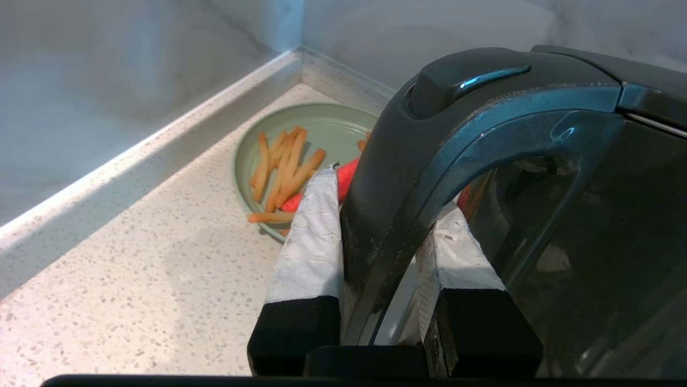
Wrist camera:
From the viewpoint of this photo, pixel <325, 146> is 39.1 centimeters away.
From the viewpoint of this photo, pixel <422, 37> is 35.4 centimeters away.
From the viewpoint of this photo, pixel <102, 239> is 29.4 centimeters away.
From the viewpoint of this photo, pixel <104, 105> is 26.1 centimeters away.
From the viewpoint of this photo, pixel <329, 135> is 40.0 centimeters away.
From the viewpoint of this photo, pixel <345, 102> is 44.6 centimeters away.
